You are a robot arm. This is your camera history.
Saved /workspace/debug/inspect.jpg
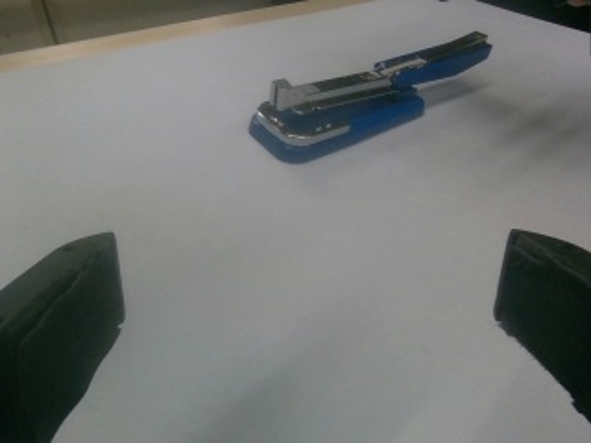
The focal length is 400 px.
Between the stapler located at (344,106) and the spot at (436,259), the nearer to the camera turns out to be the spot at (436,259).
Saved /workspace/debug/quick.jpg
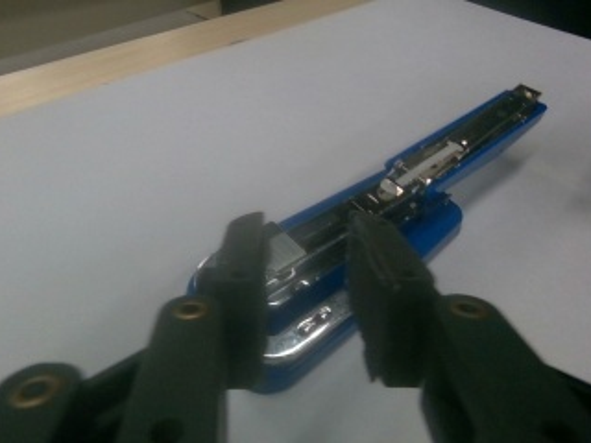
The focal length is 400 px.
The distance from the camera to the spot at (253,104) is 10.6 in.
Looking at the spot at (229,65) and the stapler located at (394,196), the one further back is the spot at (229,65).
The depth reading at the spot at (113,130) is 9.3 in.
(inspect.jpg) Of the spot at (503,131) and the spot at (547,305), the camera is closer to the spot at (547,305).
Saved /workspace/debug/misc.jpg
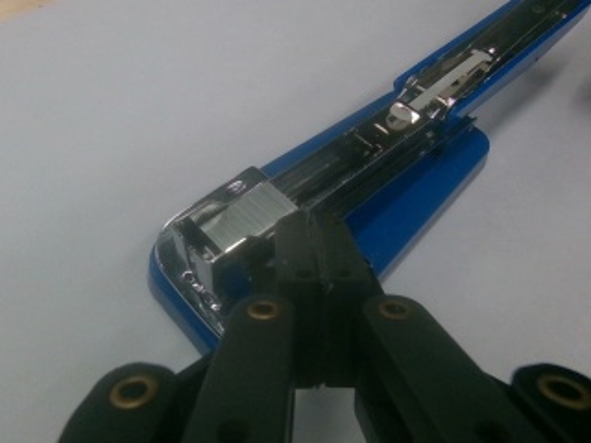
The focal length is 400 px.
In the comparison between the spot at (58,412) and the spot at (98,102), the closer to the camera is the spot at (58,412).
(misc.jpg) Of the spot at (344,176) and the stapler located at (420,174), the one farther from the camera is the stapler located at (420,174).
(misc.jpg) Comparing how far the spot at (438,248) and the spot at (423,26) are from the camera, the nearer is the spot at (438,248).
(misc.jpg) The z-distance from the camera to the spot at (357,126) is 5.1 in.
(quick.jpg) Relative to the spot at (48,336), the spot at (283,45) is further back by 7.7 in.
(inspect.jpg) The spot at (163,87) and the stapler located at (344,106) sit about 5.8 in from each other.
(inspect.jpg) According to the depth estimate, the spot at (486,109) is 13.1 in from the camera.
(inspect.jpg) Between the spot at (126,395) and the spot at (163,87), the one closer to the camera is the spot at (126,395).
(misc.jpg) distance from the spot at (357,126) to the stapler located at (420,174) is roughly 1.3 in
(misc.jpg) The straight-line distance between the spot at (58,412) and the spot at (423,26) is 9.6 in.
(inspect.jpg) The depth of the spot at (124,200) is 8.6 in.
